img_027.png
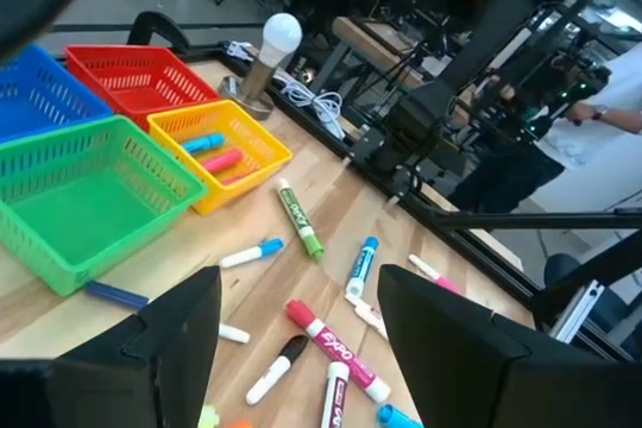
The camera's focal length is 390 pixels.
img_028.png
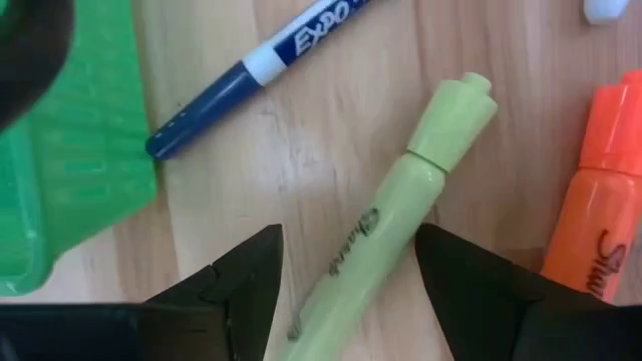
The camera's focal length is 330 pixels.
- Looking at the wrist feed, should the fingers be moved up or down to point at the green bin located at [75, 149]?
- Head up to aim at the green bin located at [75, 149].
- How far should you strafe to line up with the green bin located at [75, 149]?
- Looks like 7.3 cm left.
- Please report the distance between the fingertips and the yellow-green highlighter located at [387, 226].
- Looks like 1.8 cm.
